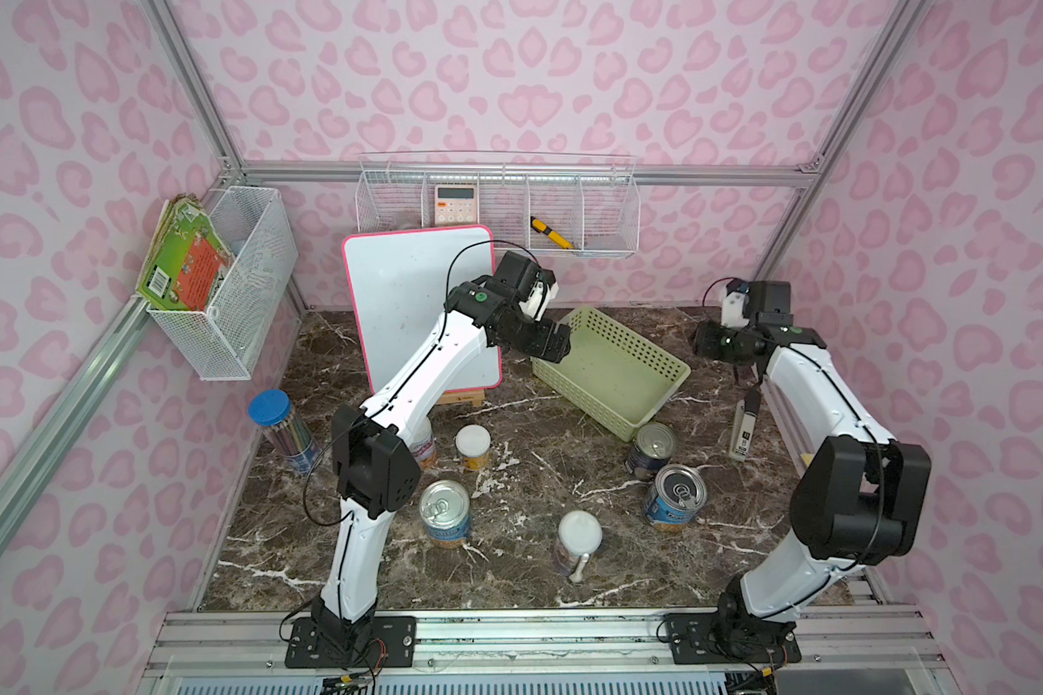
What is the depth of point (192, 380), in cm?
83.6
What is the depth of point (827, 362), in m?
0.595
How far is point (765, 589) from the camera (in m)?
0.613
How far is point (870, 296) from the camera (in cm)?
87.6
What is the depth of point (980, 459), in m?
0.681
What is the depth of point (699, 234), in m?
1.111
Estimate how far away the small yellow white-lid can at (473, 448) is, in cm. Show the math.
Actual span: about 9.0 cm
Edge pixels: (473, 425), (473, 470)
Span in pixels = 470 - 425 = 45 px
Focal length: about 470 px
Depth = focal length * actual span / span in pixels = 470 * 9.0 / 45 = 94.0 cm
